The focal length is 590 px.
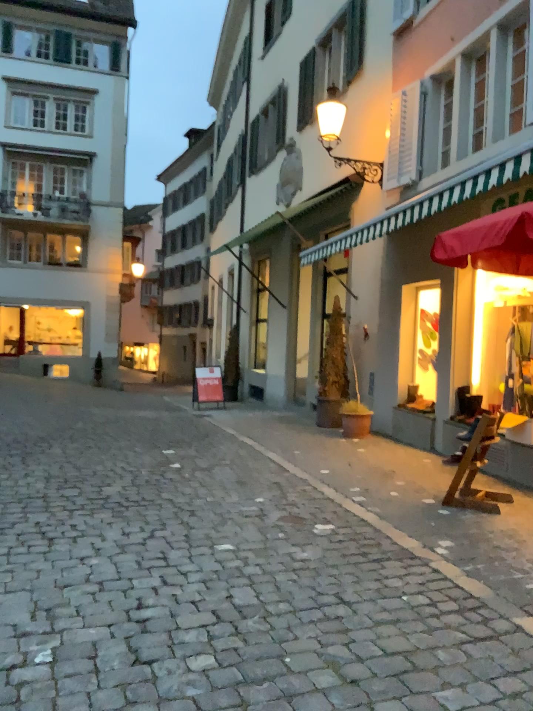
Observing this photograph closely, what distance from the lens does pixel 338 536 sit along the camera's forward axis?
4.03 meters

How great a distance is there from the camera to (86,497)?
464 cm

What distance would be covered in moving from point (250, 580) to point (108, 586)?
75 centimetres

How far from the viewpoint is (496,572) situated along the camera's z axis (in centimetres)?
348

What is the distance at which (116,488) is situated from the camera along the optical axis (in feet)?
16.2

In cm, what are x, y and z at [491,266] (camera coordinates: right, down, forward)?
(126, -45, 330)

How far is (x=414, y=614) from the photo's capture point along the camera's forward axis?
290 cm

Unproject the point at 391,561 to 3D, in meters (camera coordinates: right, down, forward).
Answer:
(0.77, 1.30, 3.60)

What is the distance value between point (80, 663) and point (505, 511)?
11.3 ft

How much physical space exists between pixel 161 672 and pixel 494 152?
148 inches

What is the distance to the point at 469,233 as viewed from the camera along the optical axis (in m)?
3.07

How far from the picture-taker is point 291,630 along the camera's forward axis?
2676 millimetres

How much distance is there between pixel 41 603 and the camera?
285cm

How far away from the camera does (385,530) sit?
4176 mm

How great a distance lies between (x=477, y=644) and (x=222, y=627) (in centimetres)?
115

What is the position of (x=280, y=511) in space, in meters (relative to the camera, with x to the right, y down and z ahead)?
(0.12, 1.26, 4.54)
